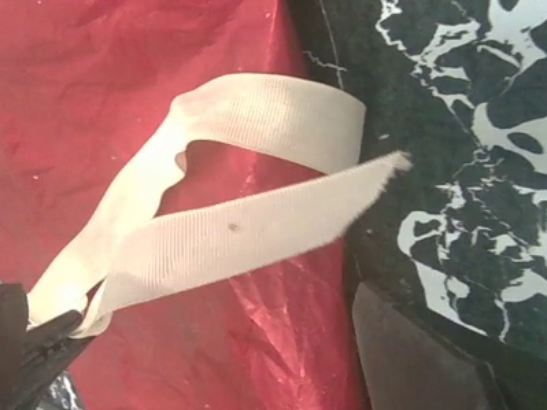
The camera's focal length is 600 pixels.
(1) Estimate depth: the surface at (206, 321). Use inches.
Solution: 9.4 in
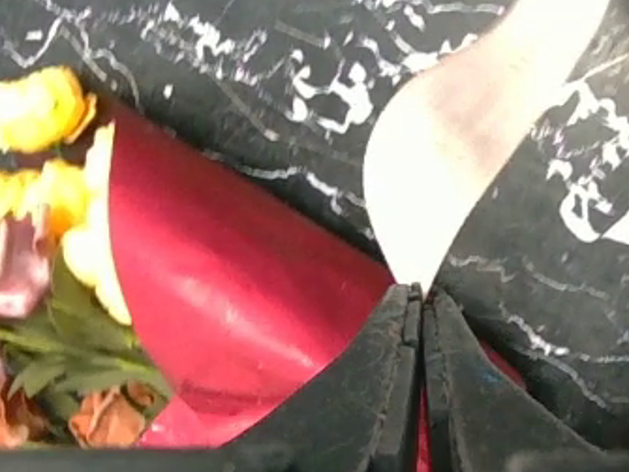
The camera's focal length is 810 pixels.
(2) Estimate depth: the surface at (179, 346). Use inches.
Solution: 12.9 in
